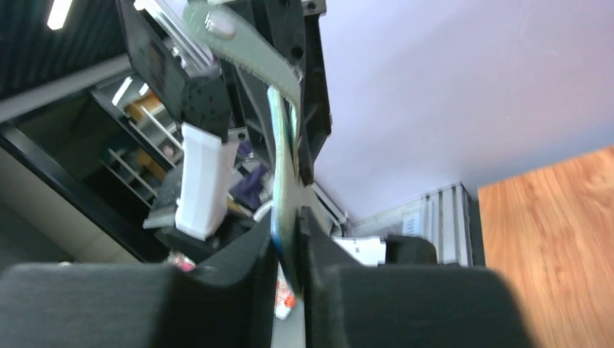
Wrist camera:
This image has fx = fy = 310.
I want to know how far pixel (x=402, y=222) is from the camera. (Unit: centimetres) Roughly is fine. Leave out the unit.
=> 69
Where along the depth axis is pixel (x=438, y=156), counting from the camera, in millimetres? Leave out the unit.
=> 640
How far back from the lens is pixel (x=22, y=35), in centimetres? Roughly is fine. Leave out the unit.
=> 283
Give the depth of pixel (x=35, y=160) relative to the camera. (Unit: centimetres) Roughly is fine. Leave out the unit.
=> 335
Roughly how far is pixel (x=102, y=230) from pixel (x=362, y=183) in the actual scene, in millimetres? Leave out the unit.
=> 3878
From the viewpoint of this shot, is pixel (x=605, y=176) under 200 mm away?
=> No.
